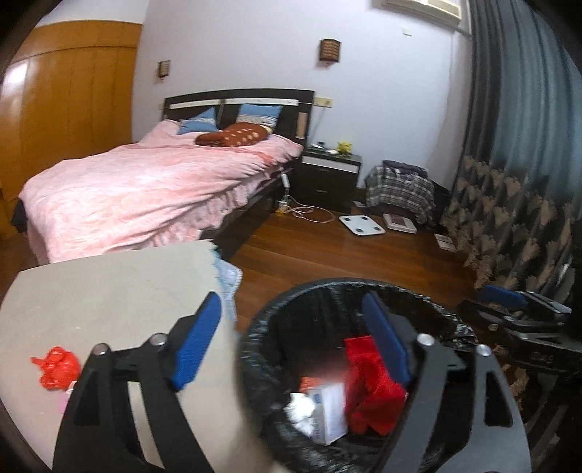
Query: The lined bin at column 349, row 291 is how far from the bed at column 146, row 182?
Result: ~78.3 centimetres
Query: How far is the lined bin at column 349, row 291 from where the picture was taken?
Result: Maybe 37.1 centimetres.
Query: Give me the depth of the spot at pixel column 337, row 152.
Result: Roughly 181.4 centimetres.
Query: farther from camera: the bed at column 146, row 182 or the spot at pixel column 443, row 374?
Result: The bed at column 146, row 182 is farther.
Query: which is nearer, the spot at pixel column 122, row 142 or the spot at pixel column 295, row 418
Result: The spot at pixel column 295, row 418, I think.
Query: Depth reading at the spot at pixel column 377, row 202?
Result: About 182.5 centimetres from the camera.
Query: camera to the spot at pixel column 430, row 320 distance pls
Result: 31.3 centimetres, roughly.
